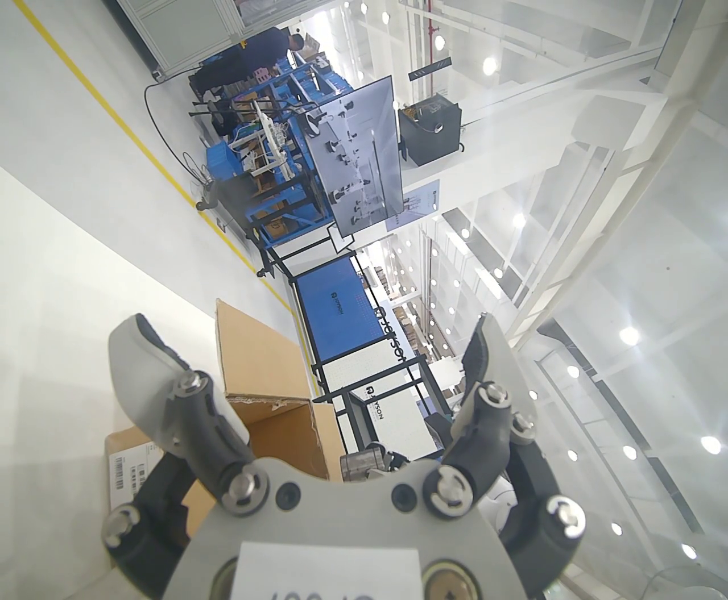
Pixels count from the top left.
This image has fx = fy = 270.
depth from camera for point 565,213
19.6 feet.

how far is it point 564,288 to point 347,264
22.4 feet.

What's the straight distance from point 565,213 over to point 211,211?
23.8 feet.

I'd like the distance from the camera to point 413,170.
11.9 feet.

Which of point 196,171 and point 564,288 is at the front, depth-wise?
Point 196,171.

Estimate depth: point 211,211.
8.1 feet.

